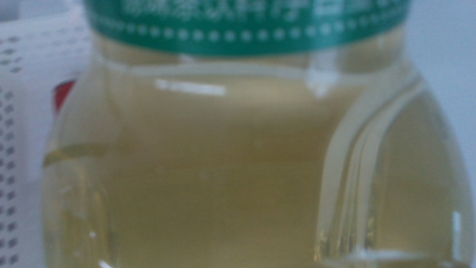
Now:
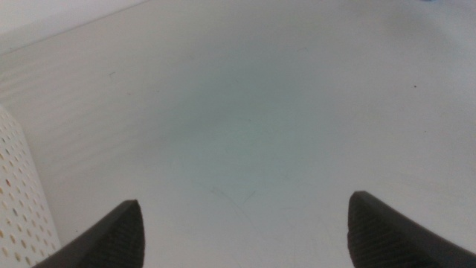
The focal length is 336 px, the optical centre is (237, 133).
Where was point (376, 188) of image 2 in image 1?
out of view
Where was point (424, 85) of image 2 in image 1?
out of view
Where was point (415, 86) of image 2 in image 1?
out of view
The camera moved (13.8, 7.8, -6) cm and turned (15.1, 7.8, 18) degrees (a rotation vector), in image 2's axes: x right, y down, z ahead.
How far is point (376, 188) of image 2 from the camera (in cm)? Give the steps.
Match in image 1: out of view, so can't triangulate
Depth ≈ 37.8 cm
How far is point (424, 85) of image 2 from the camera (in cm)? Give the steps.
Match in image 1: out of view, so can't triangulate
Depth ≈ 44.6 cm
